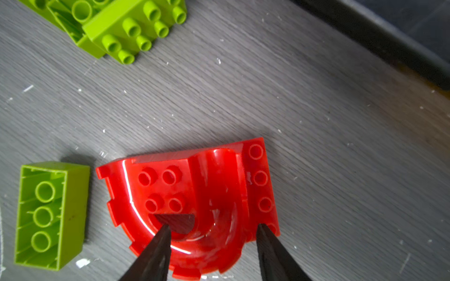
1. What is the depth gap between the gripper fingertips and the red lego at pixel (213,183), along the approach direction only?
Approx. 1.2 cm
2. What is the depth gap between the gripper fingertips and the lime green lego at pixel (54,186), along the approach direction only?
Approx. 2.0 cm
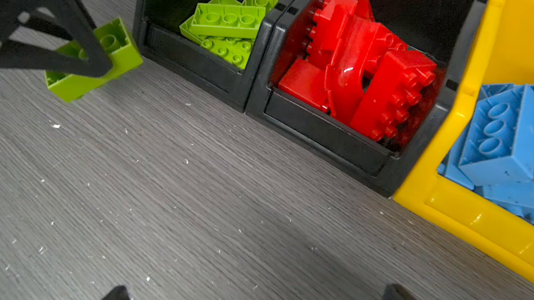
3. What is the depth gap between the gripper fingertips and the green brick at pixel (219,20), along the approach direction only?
Approx. 20.3 cm
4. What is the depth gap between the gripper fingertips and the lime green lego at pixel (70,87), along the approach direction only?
Approx. 13.3 cm
